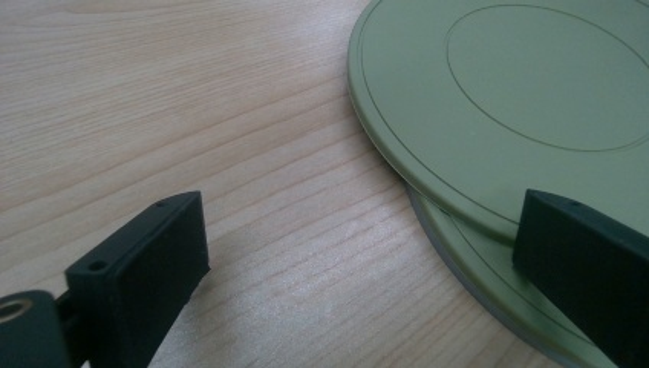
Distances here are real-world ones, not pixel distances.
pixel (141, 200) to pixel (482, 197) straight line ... 11.2 cm
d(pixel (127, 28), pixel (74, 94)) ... 4.4 cm
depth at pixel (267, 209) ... 11.7 cm
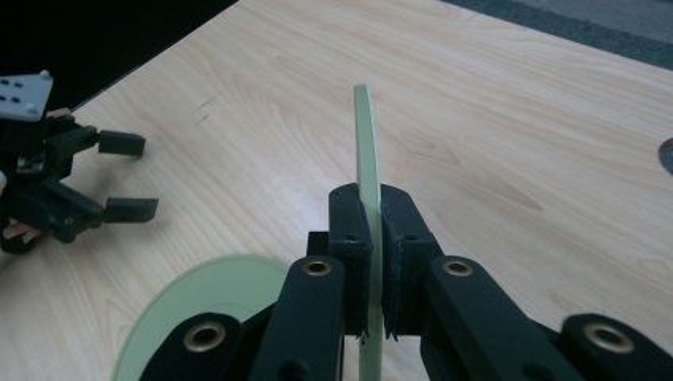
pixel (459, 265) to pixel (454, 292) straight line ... 1.1 cm
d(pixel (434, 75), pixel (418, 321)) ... 32.0 cm
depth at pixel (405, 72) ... 36.0 cm
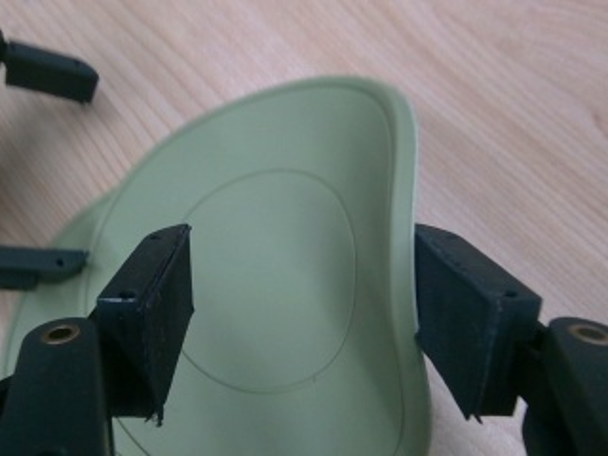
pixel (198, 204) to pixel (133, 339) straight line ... 10.7 cm
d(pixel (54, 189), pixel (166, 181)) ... 7.5 cm
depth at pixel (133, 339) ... 6.8 cm
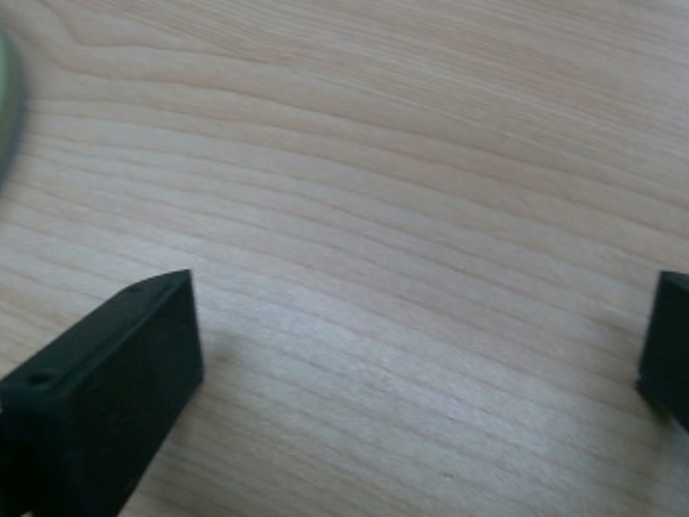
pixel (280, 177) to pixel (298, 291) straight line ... 3.2 cm
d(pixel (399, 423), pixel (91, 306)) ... 7.3 cm
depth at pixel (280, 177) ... 12.2 cm
